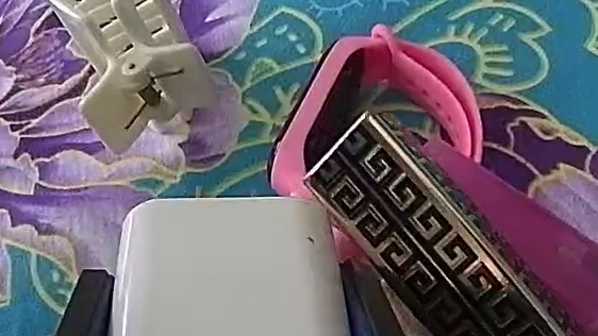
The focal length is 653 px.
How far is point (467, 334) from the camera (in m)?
0.104
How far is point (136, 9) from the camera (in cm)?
16.9
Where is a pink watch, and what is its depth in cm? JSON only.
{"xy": [372, 82], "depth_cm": 17.4}
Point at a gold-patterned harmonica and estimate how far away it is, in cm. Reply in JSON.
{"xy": [450, 258], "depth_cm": 10.3}
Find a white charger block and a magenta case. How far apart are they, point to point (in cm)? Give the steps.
White charger block: at (231, 318), depth ≈ 9.9 cm
Magenta case: at (588, 271), depth ≈ 11.3 cm
Difference across the image ≈ 7.1 cm
Depth difference = 11.3 - 9.9 = 1.4 cm
Total distance = √(difference across the image² + depth difference²) = √(7.1² + 1.4²) = 7.2 cm
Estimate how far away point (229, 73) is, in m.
0.200
